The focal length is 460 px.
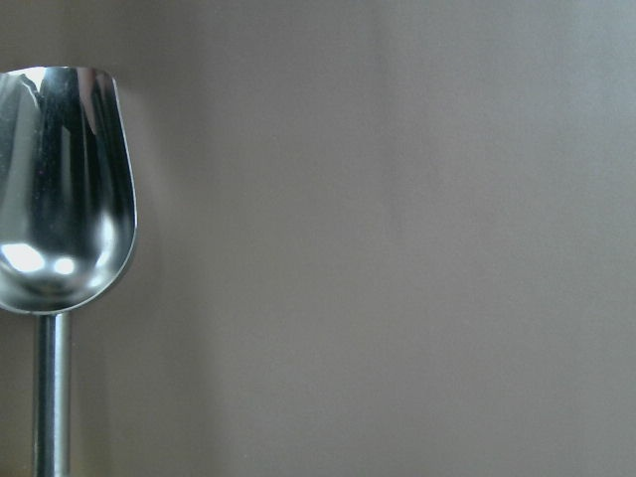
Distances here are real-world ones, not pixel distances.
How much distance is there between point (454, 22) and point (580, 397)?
0.887 ft

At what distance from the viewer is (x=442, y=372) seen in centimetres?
31.5

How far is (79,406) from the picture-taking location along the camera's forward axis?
11.96 inches

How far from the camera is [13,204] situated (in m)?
0.262

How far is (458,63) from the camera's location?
29.6 cm

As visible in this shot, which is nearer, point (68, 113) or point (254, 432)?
point (68, 113)

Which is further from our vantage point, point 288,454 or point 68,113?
point 288,454

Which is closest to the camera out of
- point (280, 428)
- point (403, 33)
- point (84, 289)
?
point (84, 289)

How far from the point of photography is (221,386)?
1.009 feet

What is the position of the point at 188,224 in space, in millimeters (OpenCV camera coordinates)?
(-85, -8, 297)

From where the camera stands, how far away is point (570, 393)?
321 millimetres

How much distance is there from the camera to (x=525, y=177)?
0.305 metres

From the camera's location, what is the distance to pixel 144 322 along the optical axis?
301 mm

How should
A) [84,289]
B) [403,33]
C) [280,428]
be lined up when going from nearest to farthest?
[84,289] → [403,33] → [280,428]

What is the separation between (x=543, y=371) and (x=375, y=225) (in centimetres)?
15.7

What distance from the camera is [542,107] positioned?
0.301 m

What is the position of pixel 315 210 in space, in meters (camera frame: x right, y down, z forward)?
(-0.002, -0.018, 0.300)

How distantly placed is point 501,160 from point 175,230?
0.218 m

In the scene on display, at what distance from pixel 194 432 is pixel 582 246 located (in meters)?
0.291

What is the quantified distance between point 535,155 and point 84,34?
0.297 m

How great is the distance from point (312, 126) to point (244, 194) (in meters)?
0.061

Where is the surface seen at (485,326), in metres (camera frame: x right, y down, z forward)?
(0.113, 0.061, 0.314)

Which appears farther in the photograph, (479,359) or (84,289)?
(479,359)
